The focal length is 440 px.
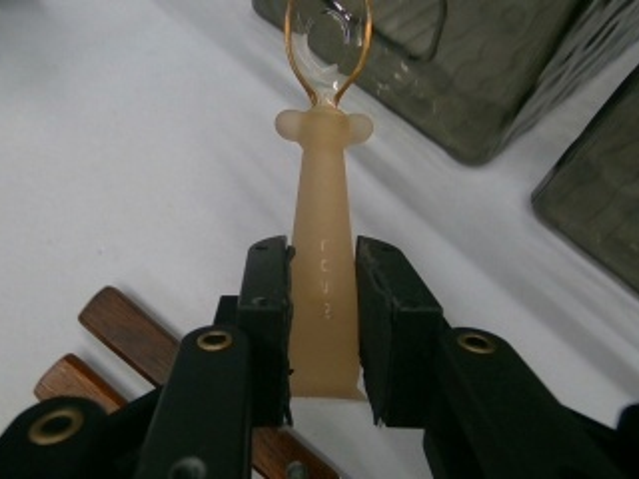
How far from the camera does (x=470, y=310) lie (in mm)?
153

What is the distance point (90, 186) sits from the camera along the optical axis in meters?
0.175

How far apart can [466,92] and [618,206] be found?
59 mm

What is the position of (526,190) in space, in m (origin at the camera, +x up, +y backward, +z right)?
(0.019, -0.176, 0.079)

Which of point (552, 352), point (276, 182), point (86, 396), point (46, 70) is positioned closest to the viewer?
point (86, 396)

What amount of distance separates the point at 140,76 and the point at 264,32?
6.7 centimetres

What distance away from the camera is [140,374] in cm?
13.2

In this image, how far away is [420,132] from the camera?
18.8 cm

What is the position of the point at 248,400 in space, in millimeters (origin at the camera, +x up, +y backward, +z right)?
(-21, -56, -9)

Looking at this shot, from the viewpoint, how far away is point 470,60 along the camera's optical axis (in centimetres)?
14.8

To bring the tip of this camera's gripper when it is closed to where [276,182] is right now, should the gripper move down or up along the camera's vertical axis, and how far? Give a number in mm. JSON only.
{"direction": "up", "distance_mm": 30}

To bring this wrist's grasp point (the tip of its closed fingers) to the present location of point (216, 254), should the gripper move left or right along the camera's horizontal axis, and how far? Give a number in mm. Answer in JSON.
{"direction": "left", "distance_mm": 36}

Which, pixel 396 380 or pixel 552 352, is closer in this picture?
pixel 396 380

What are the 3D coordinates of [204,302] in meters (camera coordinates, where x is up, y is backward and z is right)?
(-0.022, -0.151, -0.041)

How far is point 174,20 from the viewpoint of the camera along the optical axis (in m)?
0.226

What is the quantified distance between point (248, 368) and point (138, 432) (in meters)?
0.019

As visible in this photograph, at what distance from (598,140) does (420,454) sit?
0.346 ft

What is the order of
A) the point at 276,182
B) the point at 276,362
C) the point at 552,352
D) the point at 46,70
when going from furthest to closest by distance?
1. the point at 46,70
2. the point at 276,182
3. the point at 552,352
4. the point at 276,362

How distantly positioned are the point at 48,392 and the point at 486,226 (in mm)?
160

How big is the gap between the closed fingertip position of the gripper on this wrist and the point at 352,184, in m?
0.071

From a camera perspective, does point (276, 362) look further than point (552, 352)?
No

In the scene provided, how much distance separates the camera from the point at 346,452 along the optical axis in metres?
0.131

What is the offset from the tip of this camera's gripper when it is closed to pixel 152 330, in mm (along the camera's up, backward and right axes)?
(-23, -24, -52)

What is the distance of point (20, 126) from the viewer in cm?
19.1

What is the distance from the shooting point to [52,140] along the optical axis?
0.613 feet

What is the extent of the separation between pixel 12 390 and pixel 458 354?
0.145m

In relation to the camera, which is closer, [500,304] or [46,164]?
[500,304]
